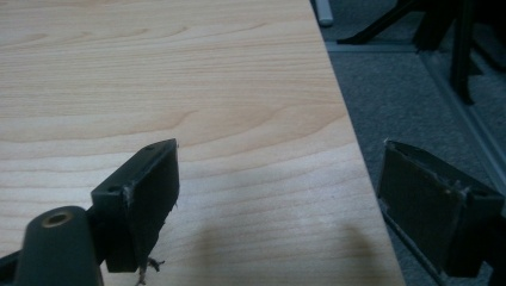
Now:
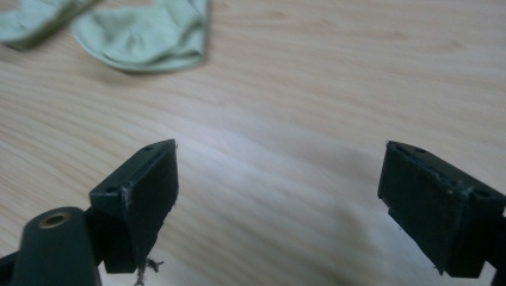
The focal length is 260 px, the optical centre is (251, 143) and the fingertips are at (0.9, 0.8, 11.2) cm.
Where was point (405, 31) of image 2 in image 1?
[149, 26]
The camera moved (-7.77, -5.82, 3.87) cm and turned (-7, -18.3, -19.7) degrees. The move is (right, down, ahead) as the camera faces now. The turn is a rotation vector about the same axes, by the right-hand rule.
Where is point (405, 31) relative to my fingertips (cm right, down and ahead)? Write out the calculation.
Same point in image 1: (149, 26)
Lens distortion: small
With the camera's turn undone = (149, 26) rotated by (7, 18.3, 19.7) degrees = (282, -22)
Parallax in x = 282 − 405 = -123 px
Pixels from centre = 282 − 251 = 31 px
Depth = (focal length × move right − pixels from centre × move ahead) ÷ parallax = (260 × (-7.77) − 31 × 3.87) ÷ (-123) = (-2020.2 − 119.97) ÷ (-123) = -2140.17 ÷ (-123) = 17.4 cm
Right of the camera = (x − centre x) × depth ÷ focal length = (405 − 251) × 17.4 ÷ 260 = 10.3 cm
Down from the camera = (y − centre y) × depth ÷ focal length = (31 − 143) × 17.4 ÷ 260 = -7.5 cm
From the fingertips = (right, down, depth) − fingertips = (10.3, -7.5, 17.4) − (0.9, 0.8, 11.2) = (9.4, -8.3, 6.2) cm
Would closing now pinch that exact spot? no
